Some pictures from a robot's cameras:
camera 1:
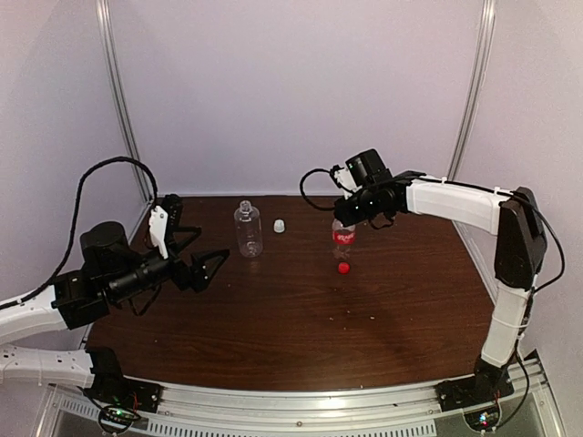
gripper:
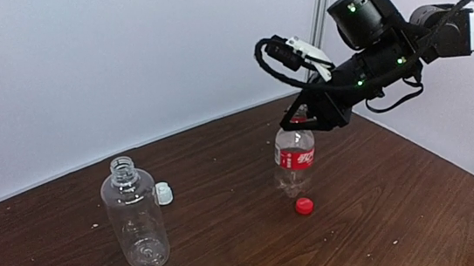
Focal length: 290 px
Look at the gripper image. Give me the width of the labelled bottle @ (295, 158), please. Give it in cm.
5.7
